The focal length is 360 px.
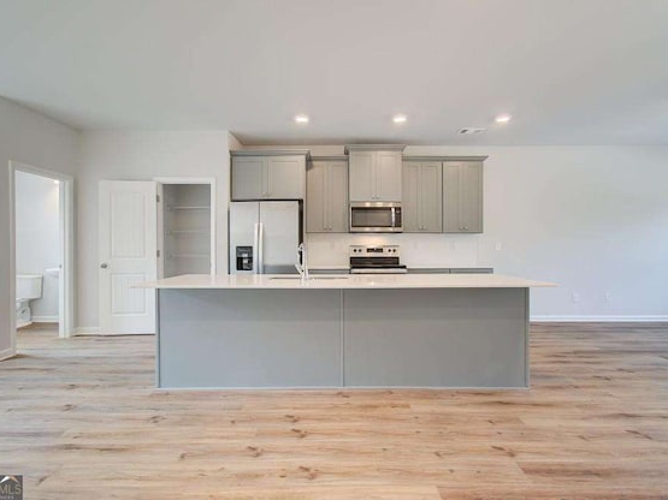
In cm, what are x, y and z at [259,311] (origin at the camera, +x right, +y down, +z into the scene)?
(-61, 50, 294)

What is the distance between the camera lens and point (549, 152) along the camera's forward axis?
547cm

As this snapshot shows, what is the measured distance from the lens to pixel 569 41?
2.60m

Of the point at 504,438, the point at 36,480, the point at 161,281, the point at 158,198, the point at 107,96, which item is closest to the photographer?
the point at 36,480

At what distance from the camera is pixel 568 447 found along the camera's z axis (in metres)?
2.09

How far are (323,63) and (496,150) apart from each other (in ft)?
11.8

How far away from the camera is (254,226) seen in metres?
4.63

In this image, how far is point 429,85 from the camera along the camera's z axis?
335 cm

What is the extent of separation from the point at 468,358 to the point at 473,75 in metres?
2.41

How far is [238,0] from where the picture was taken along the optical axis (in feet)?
7.12

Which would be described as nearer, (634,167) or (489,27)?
(489,27)

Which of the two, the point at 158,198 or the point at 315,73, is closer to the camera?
the point at 315,73

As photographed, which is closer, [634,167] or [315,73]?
[315,73]

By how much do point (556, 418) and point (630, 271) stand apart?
14.2ft

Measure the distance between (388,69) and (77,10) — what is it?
2.19m

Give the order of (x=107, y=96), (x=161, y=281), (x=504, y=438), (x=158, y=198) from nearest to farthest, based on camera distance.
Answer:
(x=504, y=438), (x=161, y=281), (x=107, y=96), (x=158, y=198)

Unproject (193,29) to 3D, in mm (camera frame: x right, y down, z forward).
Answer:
(-959, -1503, 2465)

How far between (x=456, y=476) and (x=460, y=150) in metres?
4.66

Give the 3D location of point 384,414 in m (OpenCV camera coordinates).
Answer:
(0.35, 1.14, 2.50)

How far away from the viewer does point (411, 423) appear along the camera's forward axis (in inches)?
93.2

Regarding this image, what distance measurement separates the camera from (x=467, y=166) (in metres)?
5.11

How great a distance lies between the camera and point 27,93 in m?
3.54

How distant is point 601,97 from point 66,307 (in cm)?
656
